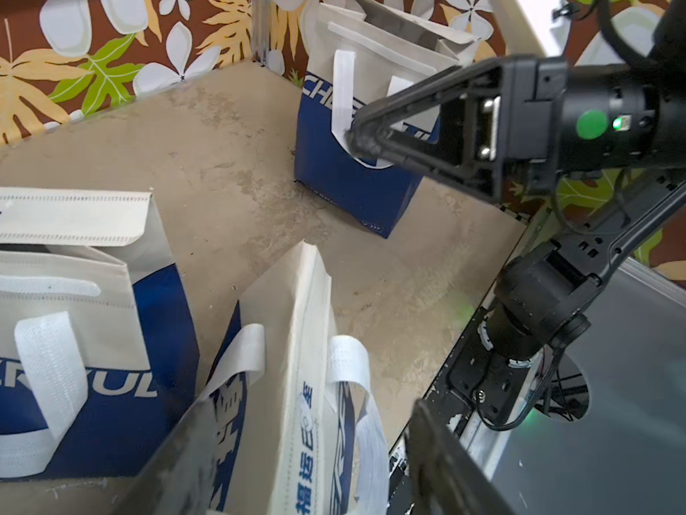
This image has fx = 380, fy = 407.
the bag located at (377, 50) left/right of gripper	Right.
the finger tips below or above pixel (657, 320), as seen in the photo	Below.
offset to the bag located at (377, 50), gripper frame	Right by 7.5 cm, up by 3.8 cm, forward by 42.1 cm.
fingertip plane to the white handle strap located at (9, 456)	9.4 cm.
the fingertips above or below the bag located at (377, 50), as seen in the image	Below.
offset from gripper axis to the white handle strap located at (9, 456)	Left by 20.3 cm, down by 16.5 cm.
